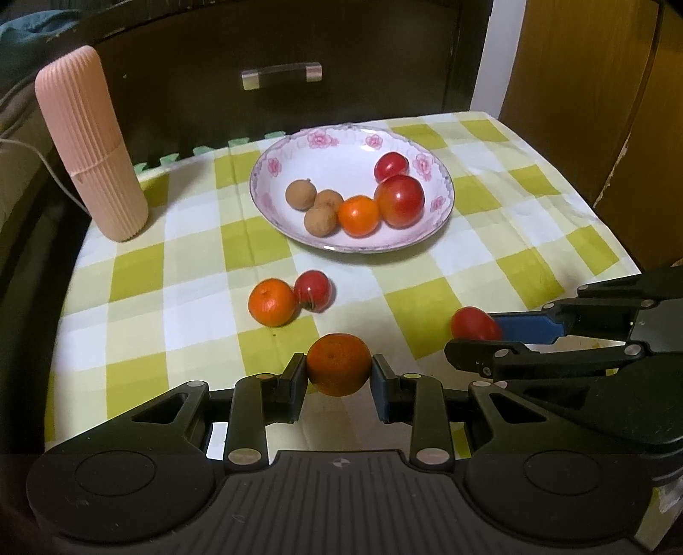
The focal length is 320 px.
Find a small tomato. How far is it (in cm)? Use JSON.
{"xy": [312, 289], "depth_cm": 21.3}
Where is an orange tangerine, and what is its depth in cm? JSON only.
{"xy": [339, 363], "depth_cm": 14.1}
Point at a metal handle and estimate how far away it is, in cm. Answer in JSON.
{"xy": [281, 74], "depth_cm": 28.9}
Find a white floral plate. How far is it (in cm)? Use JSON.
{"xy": [273, 170], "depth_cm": 28.5}
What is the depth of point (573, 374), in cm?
9.5
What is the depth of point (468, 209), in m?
0.295
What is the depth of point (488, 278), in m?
0.250
